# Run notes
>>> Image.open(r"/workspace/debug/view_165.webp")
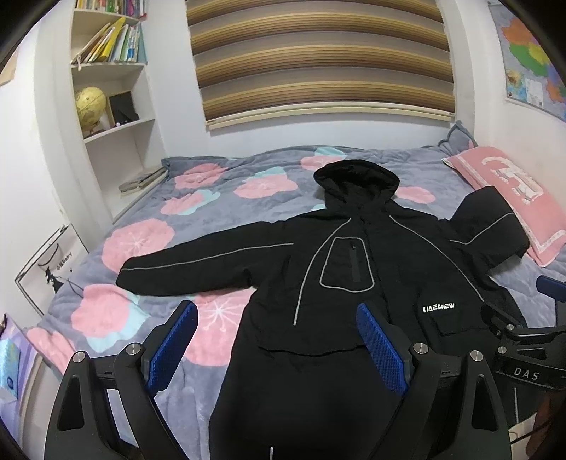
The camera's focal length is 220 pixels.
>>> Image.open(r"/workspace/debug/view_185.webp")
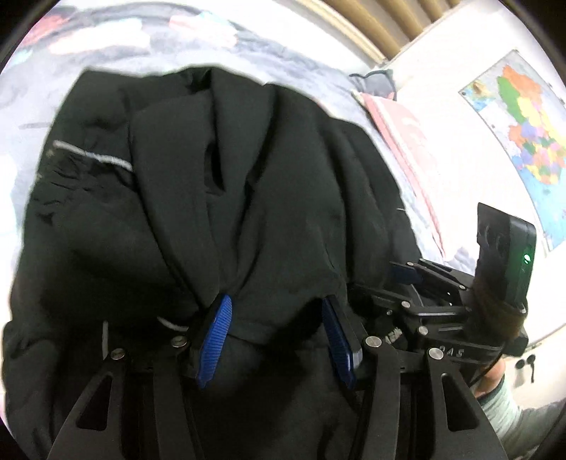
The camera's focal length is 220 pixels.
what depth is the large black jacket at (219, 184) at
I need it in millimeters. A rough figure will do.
129

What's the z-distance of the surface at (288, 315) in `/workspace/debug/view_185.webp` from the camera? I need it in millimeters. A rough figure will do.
130

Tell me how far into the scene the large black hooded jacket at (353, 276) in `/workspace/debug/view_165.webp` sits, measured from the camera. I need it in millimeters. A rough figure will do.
393

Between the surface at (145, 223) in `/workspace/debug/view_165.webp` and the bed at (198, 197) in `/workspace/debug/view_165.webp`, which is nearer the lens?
surface at (145, 223) in `/workspace/debug/view_165.webp`

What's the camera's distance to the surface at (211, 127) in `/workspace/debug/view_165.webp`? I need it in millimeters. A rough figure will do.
986

